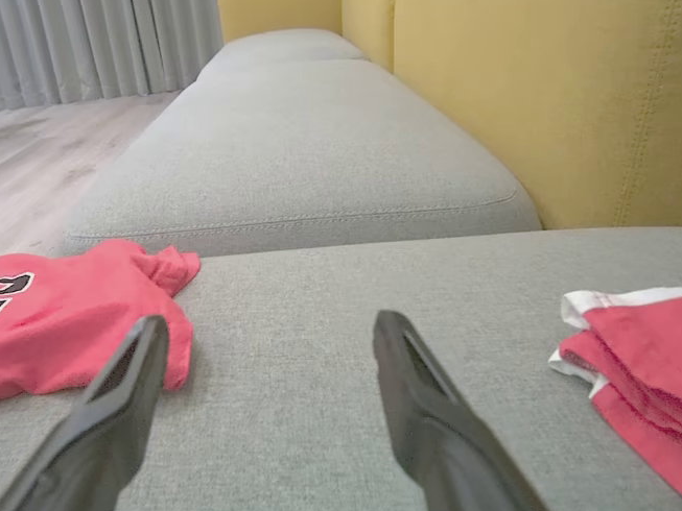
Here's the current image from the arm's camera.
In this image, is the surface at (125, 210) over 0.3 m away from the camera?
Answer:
Yes
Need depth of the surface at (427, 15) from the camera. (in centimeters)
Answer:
112.5
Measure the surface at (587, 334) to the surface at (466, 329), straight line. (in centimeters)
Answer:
5.7
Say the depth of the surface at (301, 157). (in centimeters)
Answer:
62.7
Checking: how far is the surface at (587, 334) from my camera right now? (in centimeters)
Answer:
24.3
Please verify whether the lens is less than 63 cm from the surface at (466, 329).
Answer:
Yes
